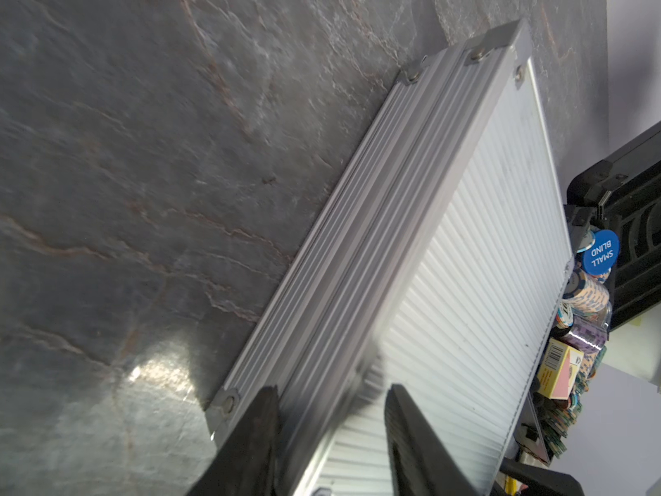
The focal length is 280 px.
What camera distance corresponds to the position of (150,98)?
9.5cm

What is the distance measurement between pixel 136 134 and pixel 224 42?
4.7 cm

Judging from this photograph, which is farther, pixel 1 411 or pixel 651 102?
pixel 651 102

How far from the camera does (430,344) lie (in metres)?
0.118

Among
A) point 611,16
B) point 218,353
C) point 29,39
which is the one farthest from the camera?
point 611,16

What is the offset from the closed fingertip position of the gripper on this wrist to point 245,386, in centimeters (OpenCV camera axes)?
(-3.3, 0.3, 1.7)

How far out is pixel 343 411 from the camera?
0.085 m

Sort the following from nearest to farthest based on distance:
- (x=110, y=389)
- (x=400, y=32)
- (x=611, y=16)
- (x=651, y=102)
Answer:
(x=110, y=389) < (x=400, y=32) < (x=611, y=16) < (x=651, y=102)

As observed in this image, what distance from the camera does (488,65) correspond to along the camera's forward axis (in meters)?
0.117

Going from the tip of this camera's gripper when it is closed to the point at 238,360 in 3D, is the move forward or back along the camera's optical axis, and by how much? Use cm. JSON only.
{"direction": "forward", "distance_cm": 3.1}

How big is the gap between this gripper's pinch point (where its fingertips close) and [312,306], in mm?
31

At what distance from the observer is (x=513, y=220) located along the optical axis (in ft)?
0.487

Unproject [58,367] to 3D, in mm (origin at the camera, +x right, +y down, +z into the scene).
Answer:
(-92, 38, 93)

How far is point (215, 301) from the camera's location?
12.1 centimetres

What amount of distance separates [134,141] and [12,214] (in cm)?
3.9

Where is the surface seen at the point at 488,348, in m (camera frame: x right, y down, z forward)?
(0.089, 0.053, 0.160)

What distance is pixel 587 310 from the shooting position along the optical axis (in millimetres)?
335

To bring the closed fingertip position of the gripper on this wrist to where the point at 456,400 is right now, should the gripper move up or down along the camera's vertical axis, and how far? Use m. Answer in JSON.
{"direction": "down", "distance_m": 0.023}

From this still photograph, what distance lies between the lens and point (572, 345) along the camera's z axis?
367 millimetres

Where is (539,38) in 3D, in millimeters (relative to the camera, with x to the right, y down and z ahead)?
(203, -191, 271)

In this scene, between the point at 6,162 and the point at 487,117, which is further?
the point at 487,117

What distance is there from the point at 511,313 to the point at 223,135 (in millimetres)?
183

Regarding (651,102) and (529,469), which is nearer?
(529,469)

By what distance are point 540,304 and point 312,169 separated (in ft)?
0.638

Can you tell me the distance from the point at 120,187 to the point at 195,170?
0.083 ft

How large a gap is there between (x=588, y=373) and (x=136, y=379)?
22.24 inches

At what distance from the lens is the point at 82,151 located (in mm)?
87
